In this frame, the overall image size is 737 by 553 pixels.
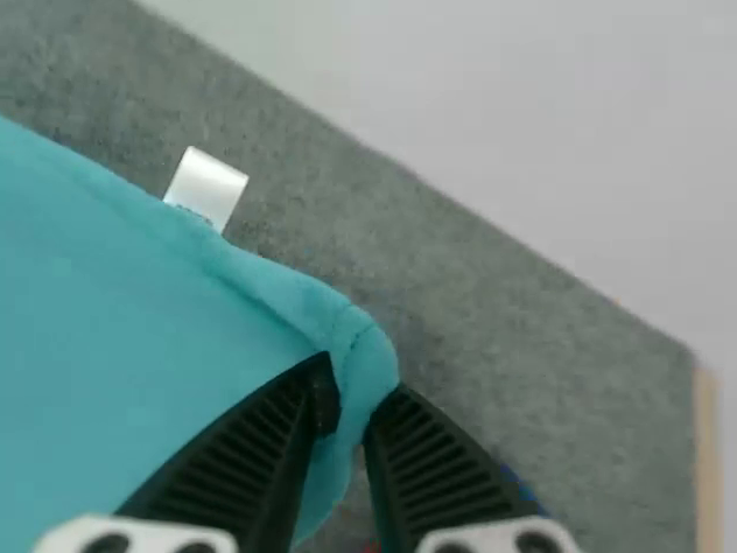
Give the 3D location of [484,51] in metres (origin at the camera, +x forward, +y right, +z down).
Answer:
(0.441, 0.097, -0.189)

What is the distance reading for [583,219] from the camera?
545mm

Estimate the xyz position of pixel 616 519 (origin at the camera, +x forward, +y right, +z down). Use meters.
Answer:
(0.461, 0.219, 0.215)

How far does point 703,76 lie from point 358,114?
290 mm

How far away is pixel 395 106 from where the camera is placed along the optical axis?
505mm

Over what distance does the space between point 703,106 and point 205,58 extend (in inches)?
16.68

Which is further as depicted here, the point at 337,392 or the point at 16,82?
the point at 16,82

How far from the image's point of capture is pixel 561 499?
44.3cm

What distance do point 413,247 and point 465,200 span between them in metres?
0.09

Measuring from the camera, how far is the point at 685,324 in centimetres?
59.4

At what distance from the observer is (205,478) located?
0.09 meters

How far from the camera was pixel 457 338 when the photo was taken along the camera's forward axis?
18.13 inches

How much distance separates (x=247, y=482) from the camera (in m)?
0.09

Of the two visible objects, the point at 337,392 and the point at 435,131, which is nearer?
the point at 337,392

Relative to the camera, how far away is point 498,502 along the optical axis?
0.08 m

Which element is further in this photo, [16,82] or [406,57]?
[406,57]

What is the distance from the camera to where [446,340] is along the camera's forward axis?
45.6 cm

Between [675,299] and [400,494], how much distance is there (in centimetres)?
60.6

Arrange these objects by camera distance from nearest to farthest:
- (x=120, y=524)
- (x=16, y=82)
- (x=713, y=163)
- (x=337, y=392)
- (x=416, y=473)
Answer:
1. (x=120, y=524)
2. (x=416, y=473)
3. (x=337, y=392)
4. (x=16, y=82)
5. (x=713, y=163)

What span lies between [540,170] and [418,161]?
0.397 feet

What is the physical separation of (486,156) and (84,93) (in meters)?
0.35

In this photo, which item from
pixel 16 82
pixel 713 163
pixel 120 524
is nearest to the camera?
pixel 120 524

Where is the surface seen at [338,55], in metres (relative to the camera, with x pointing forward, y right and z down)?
(0.483, -0.027, -0.202)
